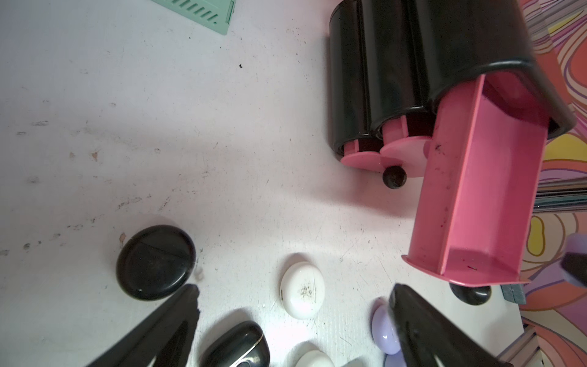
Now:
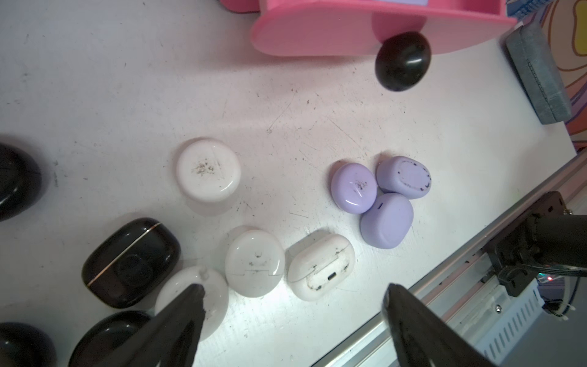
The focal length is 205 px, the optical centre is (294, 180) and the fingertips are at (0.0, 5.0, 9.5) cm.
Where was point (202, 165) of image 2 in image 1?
[305, 288]
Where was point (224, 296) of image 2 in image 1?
out of view
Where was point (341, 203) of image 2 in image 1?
[376, 338]
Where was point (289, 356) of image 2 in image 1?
out of view
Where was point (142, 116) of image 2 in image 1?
[267, 225]
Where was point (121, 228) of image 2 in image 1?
[238, 328]
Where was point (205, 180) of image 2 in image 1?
[304, 302]
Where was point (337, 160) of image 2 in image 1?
[378, 296]
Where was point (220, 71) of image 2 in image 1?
[322, 202]
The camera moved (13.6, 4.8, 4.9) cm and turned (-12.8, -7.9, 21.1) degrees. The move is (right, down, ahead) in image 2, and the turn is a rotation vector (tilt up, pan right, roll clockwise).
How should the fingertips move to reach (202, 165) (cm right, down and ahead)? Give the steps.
Match in image 1: (305, 288)
Lens distortion: small
Without the rotation = (305, 288) rotated by (12.8, 7.9, -21.1) degrees = (359, 223)
Parallax in x = 359 - 202 = 157 px
Pixels from centre = 359 - 294 = 65 px
Depth = (focal length * move right - pixels from centre * move ahead) / parallax = (205 * 13.6 - 65 * 4.9) / 157 = (2788 - 318.5) / 157 = 2469.5 / 157 = 15.7 cm
Right of the camera = (x - centre x) * depth / focal length = (202 - 294) * 15.7 / 205 = -7.0 cm
Down from the camera = (y - centre y) * depth / focal length = (165 - 180) * 15.7 / 205 = -1.1 cm
From the fingertips = (right, down, depth) - fingertips = (-7.0, -1.1, 15.7) - (0.0, 5.0, 9.5) = (-7.0, -6.1, 6.2) cm
Is that point where the fingertips would close? no
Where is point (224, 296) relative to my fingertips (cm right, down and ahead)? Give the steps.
Match in image 1: out of view, so can't triangulate
Depth ≈ 15.6 cm
Right of the camera ≈ -5.3 cm
Down from the camera ≈ 8.2 cm
From the fingertips = (right, down, depth) - fingertips = (-5.3, 8.2, 15.6) - (0.0, 5.0, 9.5) = (-5.3, 3.2, 6.1) cm
Is that point where the fingertips would close? no
